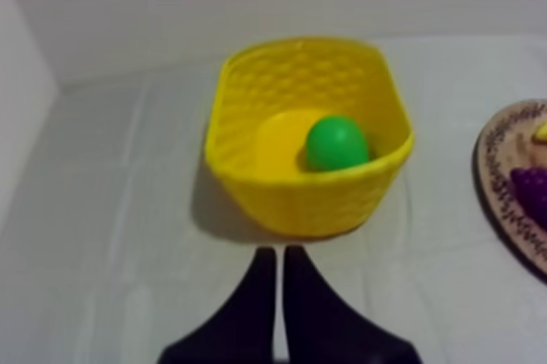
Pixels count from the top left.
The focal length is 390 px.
**To pick up the basket, how wide is it across? A rough figure will do.**
19 centimetres

**Of the two, the pear and the basket, which one is farther back?**
the pear

